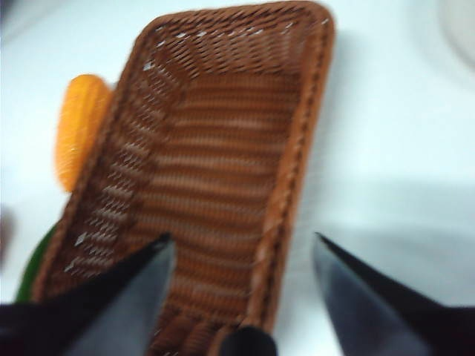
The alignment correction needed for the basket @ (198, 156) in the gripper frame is 4.5 cm left and 2.8 cm down.
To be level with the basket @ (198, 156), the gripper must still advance 21.0 cm.
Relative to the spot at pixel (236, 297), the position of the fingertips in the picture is higher.
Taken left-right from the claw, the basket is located 4.5 cm left.
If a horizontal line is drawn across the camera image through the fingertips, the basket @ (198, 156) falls above it.
